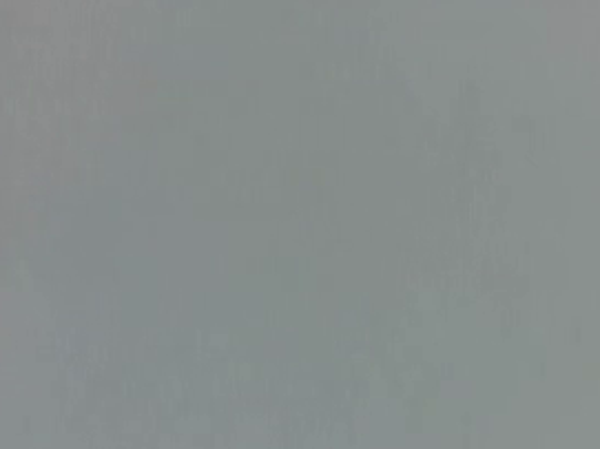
<question>Please give distance of the surface at <286, 147> from the surface at <83, 273>.</question>
<answer>about 7.1 centimetres</answer>
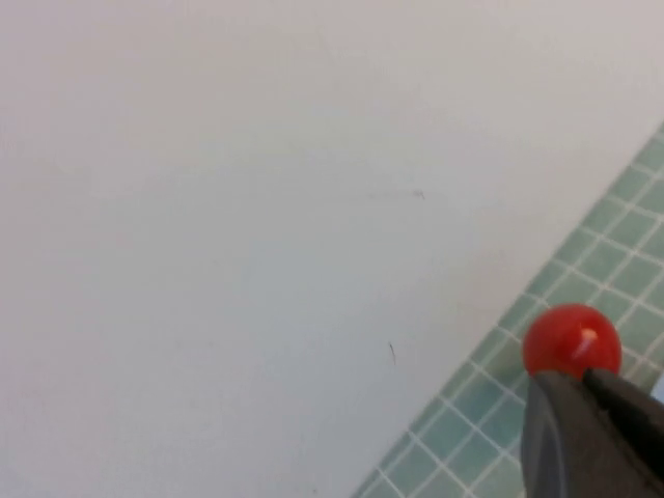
<question>Please give distance of the surface at <494, 413> from the surface at <386, 213>.</question>
<answer>about 23.1 centimetres</answer>
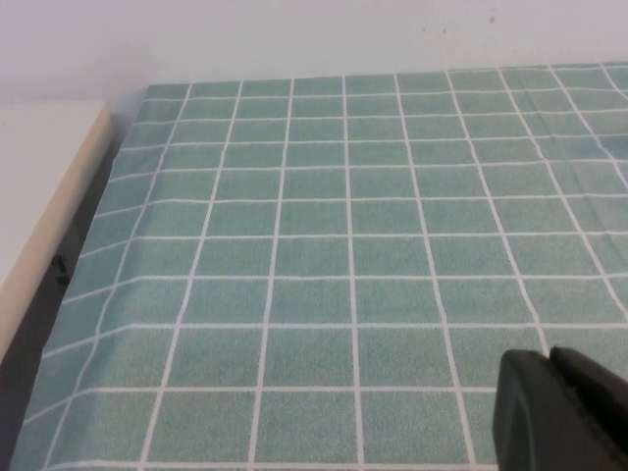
<question>Please give distance of the surface at <544, 388> from the surface at <138, 423>.</question>
<answer>about 21.7 centimetres</answer>
